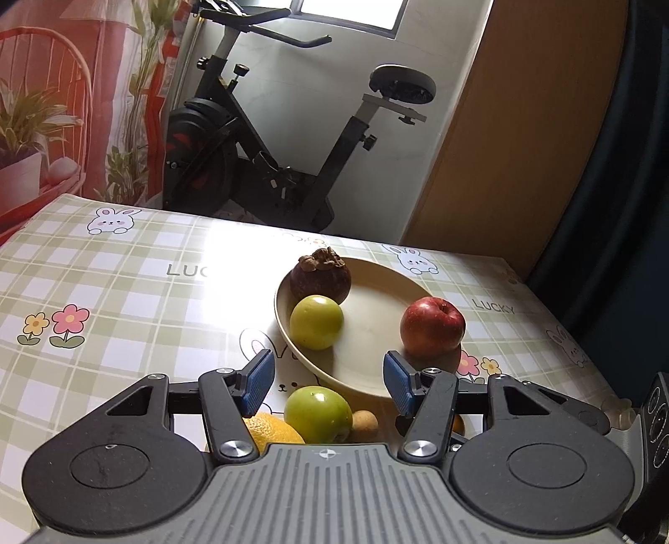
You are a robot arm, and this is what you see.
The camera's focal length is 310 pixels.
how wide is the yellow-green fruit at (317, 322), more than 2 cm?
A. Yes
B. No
A
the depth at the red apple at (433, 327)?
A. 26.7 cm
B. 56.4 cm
A
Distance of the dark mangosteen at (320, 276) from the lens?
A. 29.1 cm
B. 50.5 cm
A
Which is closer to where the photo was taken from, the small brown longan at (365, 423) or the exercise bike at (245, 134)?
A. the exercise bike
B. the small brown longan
B
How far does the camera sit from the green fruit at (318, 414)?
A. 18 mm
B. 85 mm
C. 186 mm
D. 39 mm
C
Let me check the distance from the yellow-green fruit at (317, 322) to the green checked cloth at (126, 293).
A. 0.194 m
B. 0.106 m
A
